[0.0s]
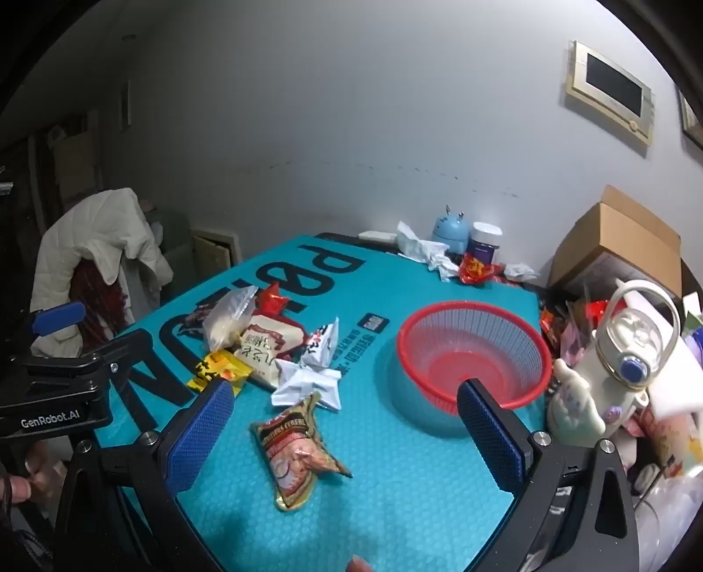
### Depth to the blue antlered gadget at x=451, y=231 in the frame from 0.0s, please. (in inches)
Approximately 20.8 inches.

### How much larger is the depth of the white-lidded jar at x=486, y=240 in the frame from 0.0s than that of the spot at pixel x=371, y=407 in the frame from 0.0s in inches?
Approximately 9.0 inches.

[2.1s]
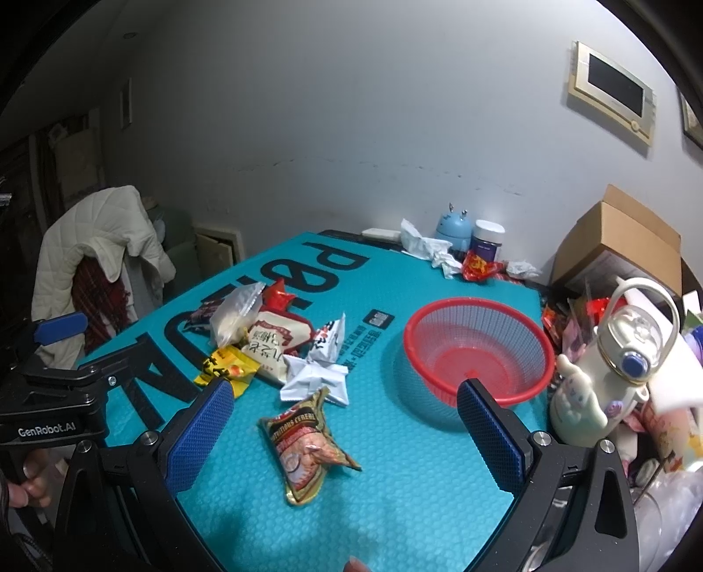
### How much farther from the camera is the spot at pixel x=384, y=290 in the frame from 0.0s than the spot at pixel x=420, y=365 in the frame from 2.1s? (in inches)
9.0 inches.

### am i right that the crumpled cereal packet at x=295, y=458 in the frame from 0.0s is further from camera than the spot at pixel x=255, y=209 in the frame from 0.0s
No.

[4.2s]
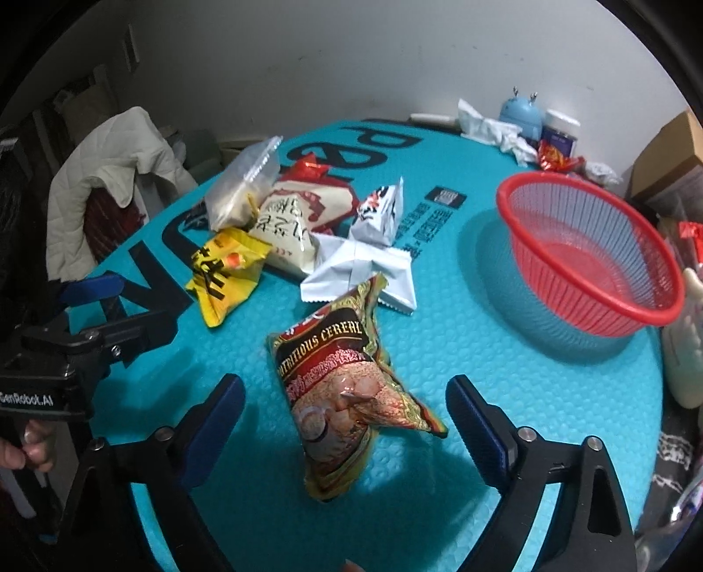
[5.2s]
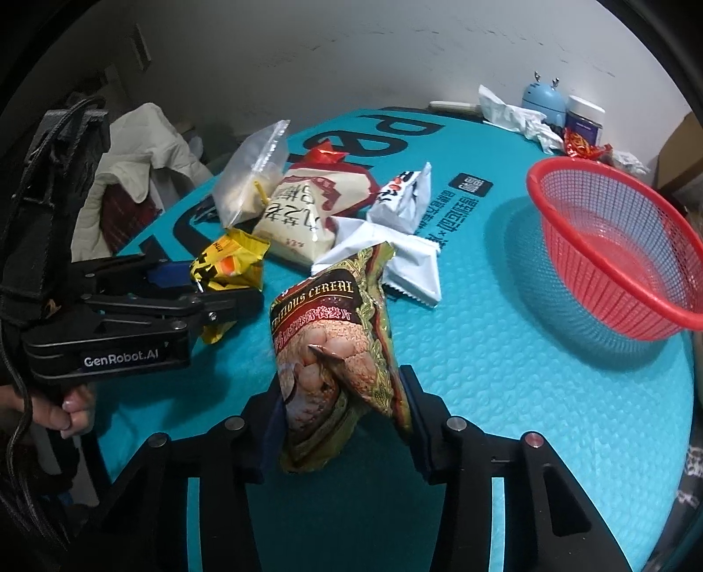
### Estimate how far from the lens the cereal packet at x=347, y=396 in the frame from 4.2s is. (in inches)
Approximately 3.7 inches.

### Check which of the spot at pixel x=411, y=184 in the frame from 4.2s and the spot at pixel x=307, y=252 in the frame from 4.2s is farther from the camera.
The spot at pixel x=411, y=184 in the frame from 4.2s.

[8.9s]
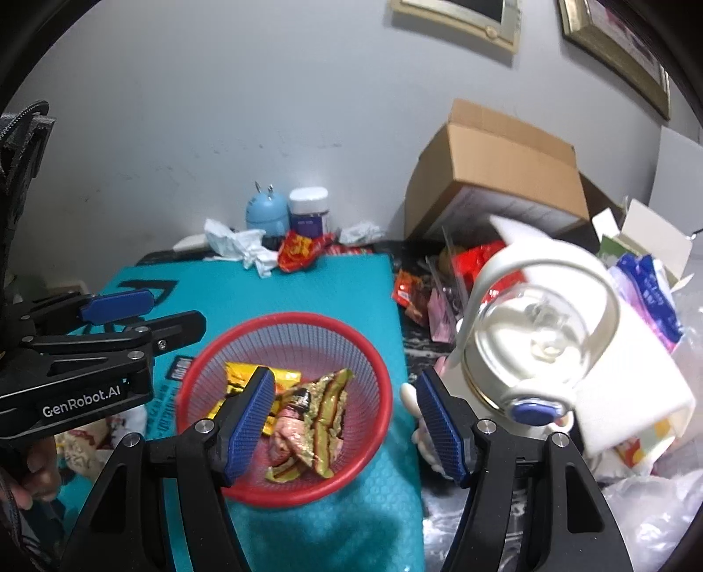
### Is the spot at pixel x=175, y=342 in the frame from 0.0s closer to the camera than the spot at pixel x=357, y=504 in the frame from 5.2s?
No.

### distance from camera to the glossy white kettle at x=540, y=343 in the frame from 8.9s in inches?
Approximately 4.4 inches.

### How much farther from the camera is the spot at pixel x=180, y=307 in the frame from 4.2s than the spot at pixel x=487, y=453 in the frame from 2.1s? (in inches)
4.9 inches.

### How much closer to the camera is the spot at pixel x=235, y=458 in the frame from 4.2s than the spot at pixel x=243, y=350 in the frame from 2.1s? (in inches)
6.8 inches.

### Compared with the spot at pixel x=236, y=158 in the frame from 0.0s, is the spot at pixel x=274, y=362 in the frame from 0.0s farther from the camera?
No.

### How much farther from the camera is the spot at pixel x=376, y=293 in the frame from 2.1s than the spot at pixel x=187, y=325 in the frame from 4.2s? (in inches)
10.9 inches.

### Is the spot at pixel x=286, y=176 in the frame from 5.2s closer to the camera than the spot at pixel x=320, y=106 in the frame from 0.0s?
Yes.

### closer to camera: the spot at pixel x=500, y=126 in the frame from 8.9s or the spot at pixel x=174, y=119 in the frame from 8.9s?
The spot at pixel x=500, y=126 in the frame from 8.9s.

